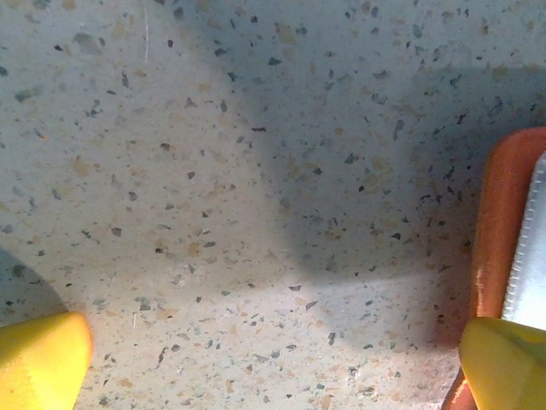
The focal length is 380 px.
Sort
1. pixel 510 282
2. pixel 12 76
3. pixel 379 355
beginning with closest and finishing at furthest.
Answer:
pixel 12 76 < pixel 510 282 < pixel 379 355

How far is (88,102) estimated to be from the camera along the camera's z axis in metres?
0.077

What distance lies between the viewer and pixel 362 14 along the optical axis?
82 millimetres

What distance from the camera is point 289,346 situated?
0.109m

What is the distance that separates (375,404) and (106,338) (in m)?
0.087

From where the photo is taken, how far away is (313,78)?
0.085 m

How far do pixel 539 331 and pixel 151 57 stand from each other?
0.103m

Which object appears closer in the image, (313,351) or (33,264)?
(33,264)

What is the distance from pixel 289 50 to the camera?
0.268 ft

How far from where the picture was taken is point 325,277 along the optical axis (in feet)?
0.340

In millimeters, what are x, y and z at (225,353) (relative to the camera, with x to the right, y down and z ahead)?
(-13, 41, 106)

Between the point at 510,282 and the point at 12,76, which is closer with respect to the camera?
the point at 12,76

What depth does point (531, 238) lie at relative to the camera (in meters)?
0.089

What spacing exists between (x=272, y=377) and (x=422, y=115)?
0.084m

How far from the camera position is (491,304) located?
3.75 inches

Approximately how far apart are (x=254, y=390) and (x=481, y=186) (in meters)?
0.088

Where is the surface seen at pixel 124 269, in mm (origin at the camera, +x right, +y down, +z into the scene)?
(-36, 16, 92)

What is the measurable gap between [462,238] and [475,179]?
18mm

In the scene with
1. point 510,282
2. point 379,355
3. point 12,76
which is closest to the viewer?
point 12,76

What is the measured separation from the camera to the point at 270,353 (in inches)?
4.29

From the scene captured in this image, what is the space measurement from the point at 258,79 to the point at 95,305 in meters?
0.068

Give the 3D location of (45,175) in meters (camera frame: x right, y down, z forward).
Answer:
(-0.050, -0.006, 0.081)
